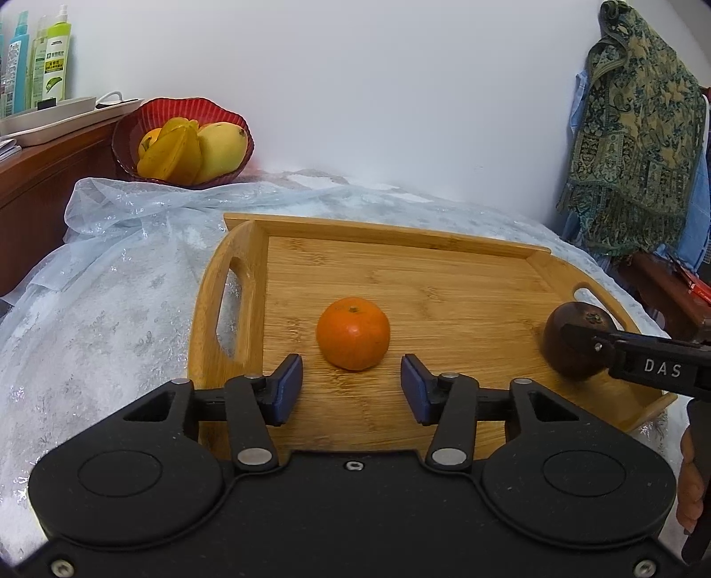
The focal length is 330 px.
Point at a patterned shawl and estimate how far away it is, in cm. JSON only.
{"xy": [628, 191], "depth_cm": 55.6}
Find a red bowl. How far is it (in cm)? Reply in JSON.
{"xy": [159, 111], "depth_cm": 41.1}
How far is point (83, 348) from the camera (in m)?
0.160
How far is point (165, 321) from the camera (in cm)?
19.2
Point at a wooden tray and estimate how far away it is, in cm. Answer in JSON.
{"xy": [465, 303], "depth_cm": 26.2}
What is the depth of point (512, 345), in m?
0.228
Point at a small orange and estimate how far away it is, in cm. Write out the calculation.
Pixel: (351, 330)
Edges: (316, 333), (389, 333)
Size in pixels = 389 - 316 = 73 px
Physical size ≈ 4.0 cm
Depth = focal length · physical size / size in pixels = 330 · 4.0 / 73 = 18.1 cm
